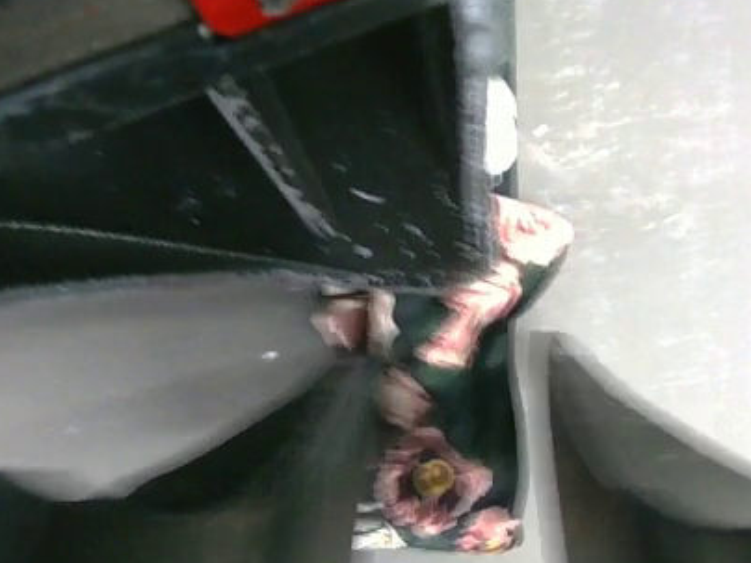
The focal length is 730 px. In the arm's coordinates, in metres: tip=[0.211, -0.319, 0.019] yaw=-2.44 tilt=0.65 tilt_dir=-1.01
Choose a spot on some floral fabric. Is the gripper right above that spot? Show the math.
Floral fabric: at (447, 467)
Where the gripper would land: (454, 352)
Gap right in the picture ≈ -0.002 m
Gap up in the picture ≈ -0.024 m
Picture right, in the arm's axes = (cos(yaw), sin(yaw)) = (cos(-2.44), sin(-2.44)) = (-0.764, -0.645)
Picture up, in the arm's axes = (-sin(yaw), cos(yaw)) = (0.645, -0.764)
Move = gap right × picture right + gap up × picture up = -0.002 × (-0.764, -0.645) + (-0.024) × (0.645, -0.764) = (-0.014, 0.020) m
New position = tip + move = (0.211, -0.319) + (-0.014, 0.020) = (0.197, -0.299) m
Length of the move = √((-0.014)² + 0.020²) = 0.024 m
Lined up (within 0.02 m)? 0.024 ≥ 0.02, so no
